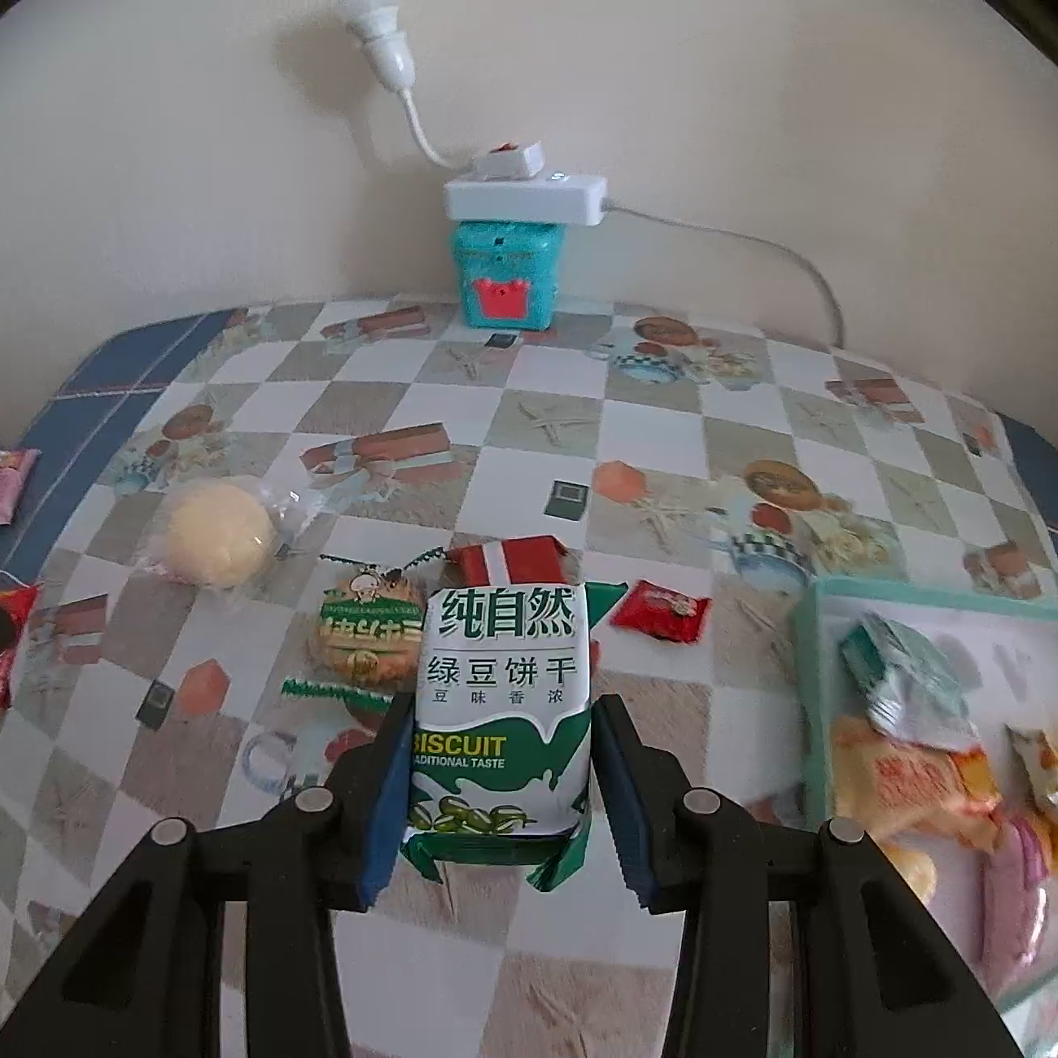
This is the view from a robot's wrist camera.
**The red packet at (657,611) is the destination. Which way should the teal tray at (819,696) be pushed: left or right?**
Left.

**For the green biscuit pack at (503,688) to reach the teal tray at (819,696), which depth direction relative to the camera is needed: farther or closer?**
Farther.

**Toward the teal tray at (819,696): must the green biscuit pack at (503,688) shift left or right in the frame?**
Right.

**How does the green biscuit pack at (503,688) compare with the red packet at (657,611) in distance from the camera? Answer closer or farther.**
Closer.

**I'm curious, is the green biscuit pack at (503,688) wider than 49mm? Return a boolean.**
False

